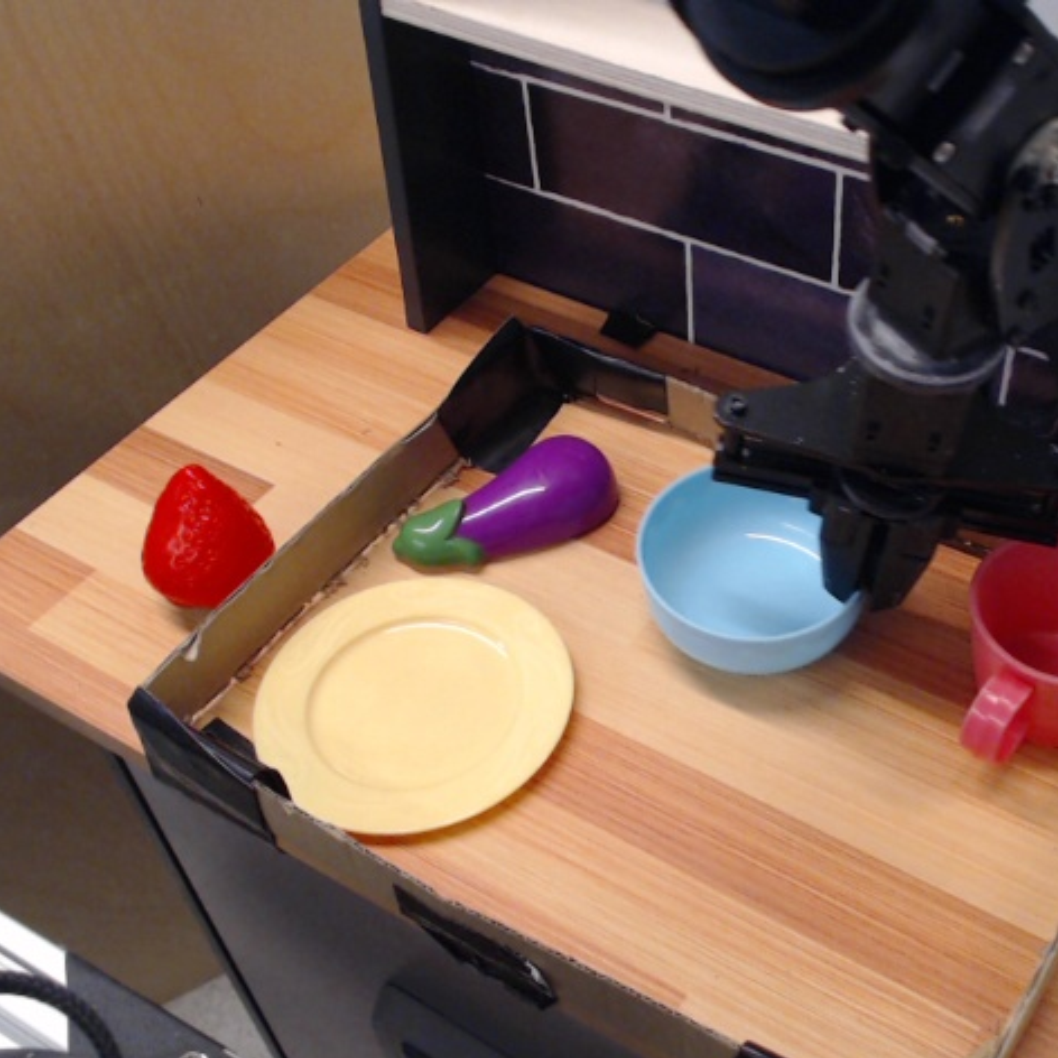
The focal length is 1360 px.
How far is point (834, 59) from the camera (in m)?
0.210
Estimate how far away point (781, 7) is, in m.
0.196
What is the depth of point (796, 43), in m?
0.213
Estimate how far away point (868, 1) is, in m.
0.207
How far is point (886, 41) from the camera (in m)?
0.209
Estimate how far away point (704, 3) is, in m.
0.222
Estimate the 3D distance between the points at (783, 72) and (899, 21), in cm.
1.9
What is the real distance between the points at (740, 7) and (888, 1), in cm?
2.3
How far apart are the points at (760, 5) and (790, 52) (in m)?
0.013
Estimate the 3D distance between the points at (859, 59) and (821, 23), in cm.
1.0
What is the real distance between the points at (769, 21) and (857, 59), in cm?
1.5
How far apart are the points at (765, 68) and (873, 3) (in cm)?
2.0
